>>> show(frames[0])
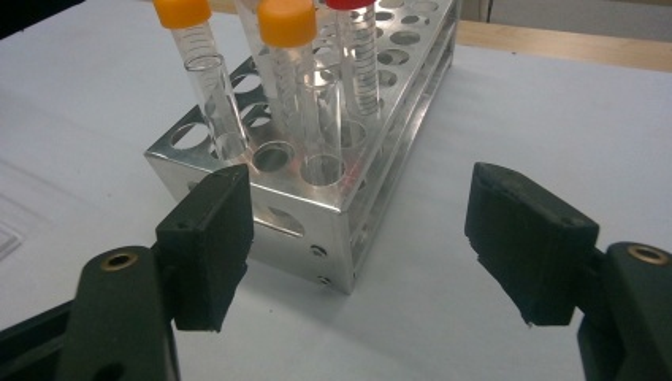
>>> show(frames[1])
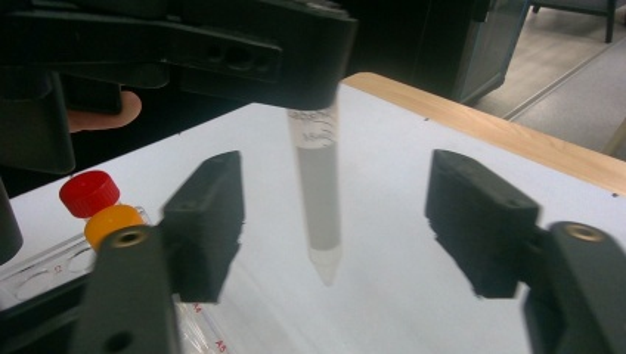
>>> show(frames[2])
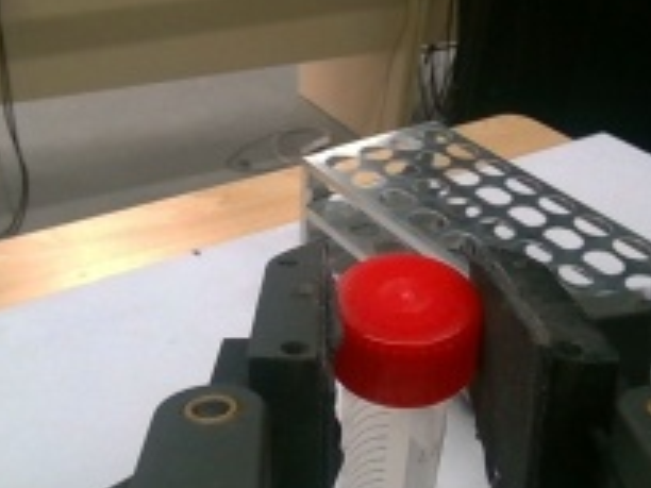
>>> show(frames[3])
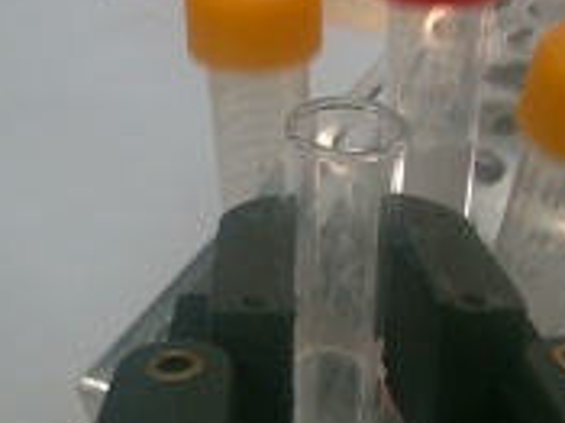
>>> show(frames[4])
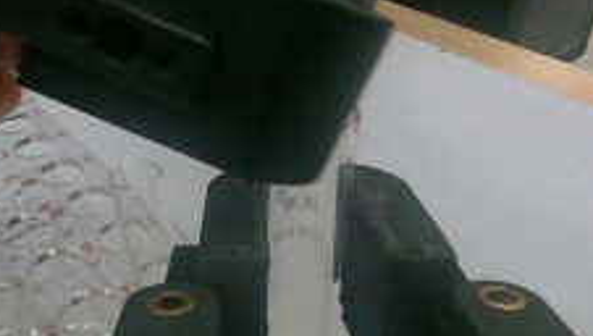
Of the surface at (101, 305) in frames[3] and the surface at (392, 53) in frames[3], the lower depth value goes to the surface at (392, 53) in frames[3].
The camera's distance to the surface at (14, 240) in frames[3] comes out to 10.3 inches.
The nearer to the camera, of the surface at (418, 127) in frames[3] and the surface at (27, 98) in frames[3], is the surface at (418, 127) in frames[3].
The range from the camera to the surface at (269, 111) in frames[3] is 4.4 inches.
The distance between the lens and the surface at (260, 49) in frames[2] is 66.2 inches.
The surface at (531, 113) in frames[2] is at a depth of 61.8 inches.
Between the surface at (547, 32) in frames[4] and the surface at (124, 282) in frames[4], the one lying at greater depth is the surface at (547, 32) in frames[4].
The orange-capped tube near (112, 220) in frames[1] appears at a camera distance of 5.1 inches.
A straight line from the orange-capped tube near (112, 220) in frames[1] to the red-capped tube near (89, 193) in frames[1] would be 0.7 inches long.
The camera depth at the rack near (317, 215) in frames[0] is 5.4 inches.
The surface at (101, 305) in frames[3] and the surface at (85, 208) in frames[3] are 2.2 inches apart.
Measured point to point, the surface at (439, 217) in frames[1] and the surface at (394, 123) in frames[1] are 12.9 inches apart.
